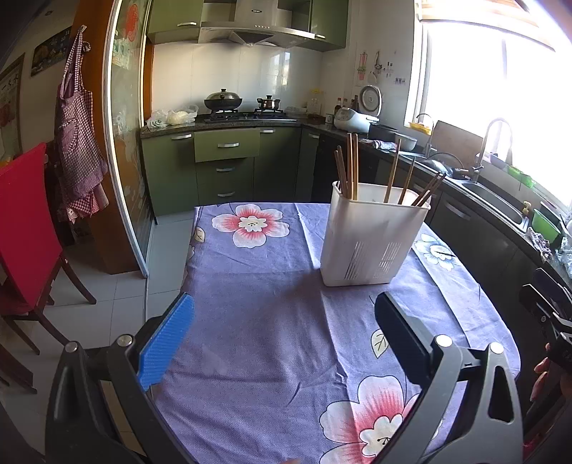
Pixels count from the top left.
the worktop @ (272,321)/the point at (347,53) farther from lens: the point at (347,53)
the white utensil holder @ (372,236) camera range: 29 cm
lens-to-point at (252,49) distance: 157 cm
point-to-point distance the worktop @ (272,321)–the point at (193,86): 214 cm
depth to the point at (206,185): 166 cm
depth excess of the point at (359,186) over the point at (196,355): 8 cm
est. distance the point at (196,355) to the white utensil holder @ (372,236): 28 cm
